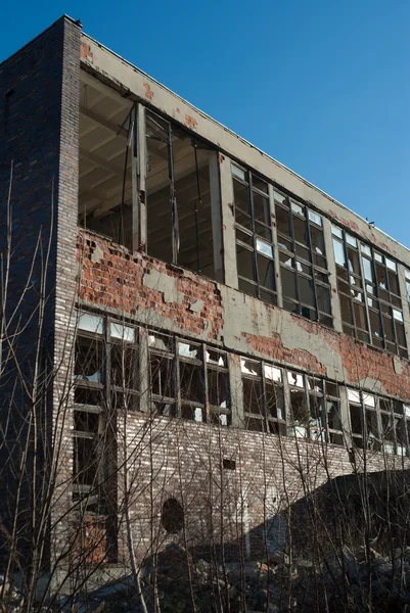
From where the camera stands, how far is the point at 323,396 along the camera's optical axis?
18.6m

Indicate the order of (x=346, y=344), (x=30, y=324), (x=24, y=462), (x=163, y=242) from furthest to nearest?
(x=163, y=242)
(x=346, y=344)
(x=30, y=324)
(x=24, y=462)

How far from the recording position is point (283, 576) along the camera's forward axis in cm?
912

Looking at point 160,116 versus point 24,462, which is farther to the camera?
point 160,116

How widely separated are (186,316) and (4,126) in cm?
545

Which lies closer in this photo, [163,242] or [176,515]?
[176,515]

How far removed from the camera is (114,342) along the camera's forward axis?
43.0 feet

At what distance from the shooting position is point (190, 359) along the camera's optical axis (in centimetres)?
1518

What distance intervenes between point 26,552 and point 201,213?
13.7 meters

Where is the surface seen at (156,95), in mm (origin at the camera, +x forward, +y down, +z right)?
(16453, -4653, -1059)

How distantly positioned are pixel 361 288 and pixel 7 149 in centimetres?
1159

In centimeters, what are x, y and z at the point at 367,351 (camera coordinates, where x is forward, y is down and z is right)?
(2130, 130, 464)

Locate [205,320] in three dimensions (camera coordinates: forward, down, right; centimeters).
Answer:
(1572, 29, 0)

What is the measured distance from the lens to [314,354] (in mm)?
18812

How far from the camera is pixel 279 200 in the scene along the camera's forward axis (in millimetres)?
19734

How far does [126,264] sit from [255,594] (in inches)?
260

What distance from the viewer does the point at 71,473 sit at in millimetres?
10828

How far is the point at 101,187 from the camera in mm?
21703

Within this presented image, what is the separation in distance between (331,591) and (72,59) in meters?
10.8

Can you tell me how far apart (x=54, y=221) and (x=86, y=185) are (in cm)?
825

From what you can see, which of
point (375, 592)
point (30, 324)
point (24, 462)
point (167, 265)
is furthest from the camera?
point (167, 265)

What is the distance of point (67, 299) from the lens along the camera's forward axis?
12.9 metres
